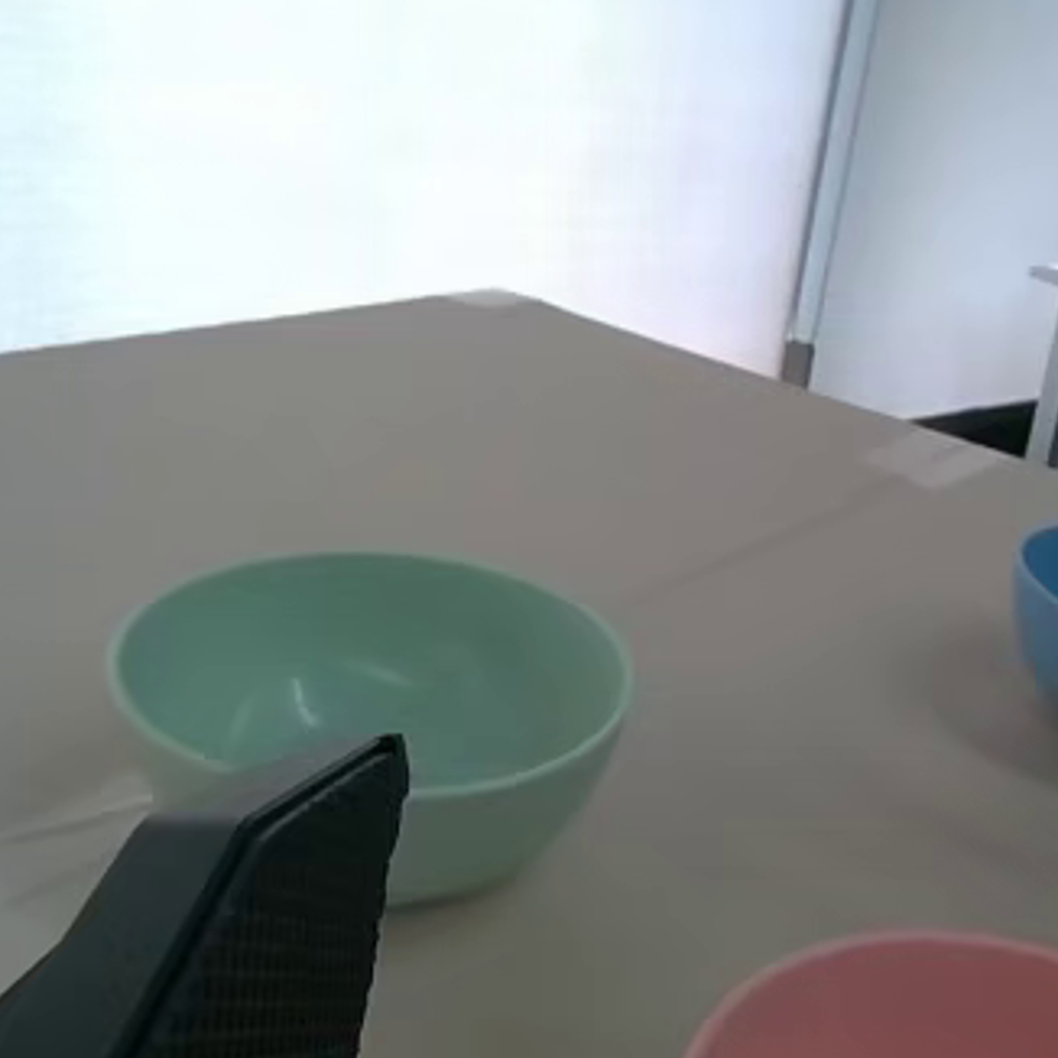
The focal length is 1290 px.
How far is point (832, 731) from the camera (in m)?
0.441
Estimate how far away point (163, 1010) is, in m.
0.063
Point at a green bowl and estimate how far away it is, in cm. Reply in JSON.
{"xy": [274, 657], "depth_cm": 37.0}
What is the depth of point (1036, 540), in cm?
47.4
